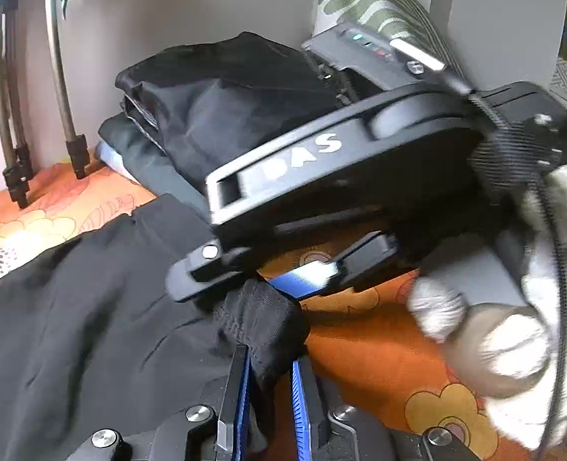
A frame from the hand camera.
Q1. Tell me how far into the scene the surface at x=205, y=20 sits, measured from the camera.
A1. 0.388 metres

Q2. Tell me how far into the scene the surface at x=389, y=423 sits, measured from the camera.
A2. 0.132 metres

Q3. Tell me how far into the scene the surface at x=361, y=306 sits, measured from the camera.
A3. 0.195 metres

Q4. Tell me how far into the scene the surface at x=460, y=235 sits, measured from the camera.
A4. 0.074 metres

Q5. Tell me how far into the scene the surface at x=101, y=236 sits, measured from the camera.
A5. 0.191 metres

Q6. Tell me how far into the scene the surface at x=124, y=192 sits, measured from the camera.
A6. 0.274 metres

